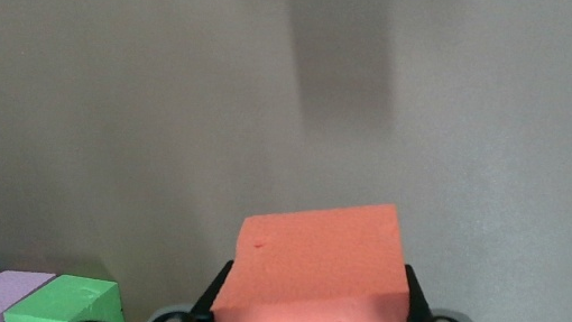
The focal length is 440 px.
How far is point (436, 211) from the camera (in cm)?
31.2
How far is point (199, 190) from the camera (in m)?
0.349
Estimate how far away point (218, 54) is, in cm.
31.3
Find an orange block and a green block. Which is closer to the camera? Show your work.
Orange block: at (310, 309), depth: about 12.2 cm
Green block: at (72, 300), depth: about 36.9 cm
Comparison: 12.2 < 36.9
Closer to the camera: orange block
